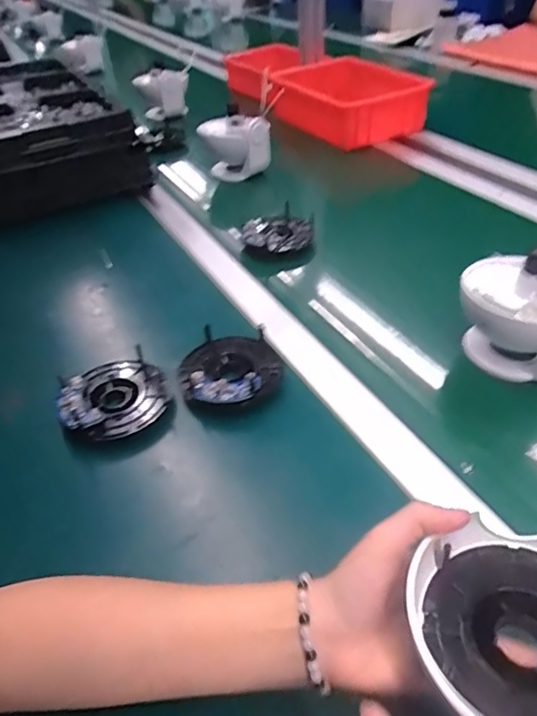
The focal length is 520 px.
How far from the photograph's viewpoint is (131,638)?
0.286 metres

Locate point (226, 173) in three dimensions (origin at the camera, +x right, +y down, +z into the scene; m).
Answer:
(-0.074, -0.322, 0.914)

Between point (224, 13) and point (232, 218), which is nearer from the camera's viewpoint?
point (232, 218)

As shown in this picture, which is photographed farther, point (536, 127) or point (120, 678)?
point (536, 127)

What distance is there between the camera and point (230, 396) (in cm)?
47.7

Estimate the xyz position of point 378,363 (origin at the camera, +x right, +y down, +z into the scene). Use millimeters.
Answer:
(115, 6, 546)

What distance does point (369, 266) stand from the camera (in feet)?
4.275

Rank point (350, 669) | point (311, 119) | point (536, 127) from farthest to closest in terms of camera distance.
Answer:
1. point (536, 127)
2. point (311, 119)
3. point (350, 669)

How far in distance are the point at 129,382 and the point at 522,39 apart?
158.0 cm

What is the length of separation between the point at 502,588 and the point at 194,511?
22.6 cm

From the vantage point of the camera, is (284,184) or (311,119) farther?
(284,184)

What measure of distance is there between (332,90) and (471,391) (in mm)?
836

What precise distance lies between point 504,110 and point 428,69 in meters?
0.298

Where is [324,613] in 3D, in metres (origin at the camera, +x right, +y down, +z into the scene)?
(0.029, 0.132, 0.272)

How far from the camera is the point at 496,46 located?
1482mm

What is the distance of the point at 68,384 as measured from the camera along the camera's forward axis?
490 mm

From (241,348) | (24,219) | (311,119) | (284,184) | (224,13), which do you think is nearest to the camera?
(241,348)

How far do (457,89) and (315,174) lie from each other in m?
0.671

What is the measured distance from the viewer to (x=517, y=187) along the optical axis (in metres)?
1.109

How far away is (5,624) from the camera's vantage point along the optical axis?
0.295m

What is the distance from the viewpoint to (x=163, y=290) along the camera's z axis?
0.634 meters

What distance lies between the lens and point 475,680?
248 millimetres

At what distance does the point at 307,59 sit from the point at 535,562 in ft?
3.501
